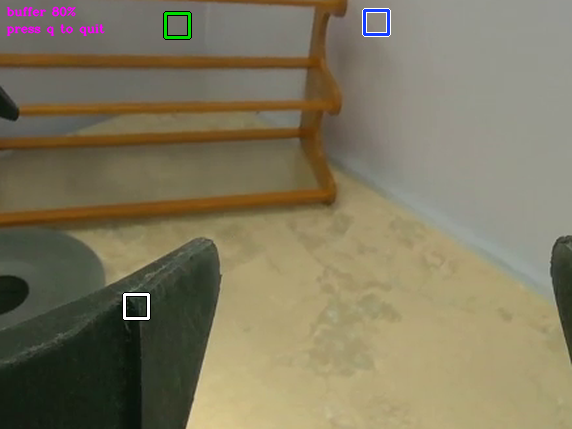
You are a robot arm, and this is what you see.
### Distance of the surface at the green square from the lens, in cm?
106.5 centimeters or so.

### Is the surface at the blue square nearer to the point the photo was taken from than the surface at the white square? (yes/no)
No

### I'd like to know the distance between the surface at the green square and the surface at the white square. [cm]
The distance is about 103.5 centimeters.

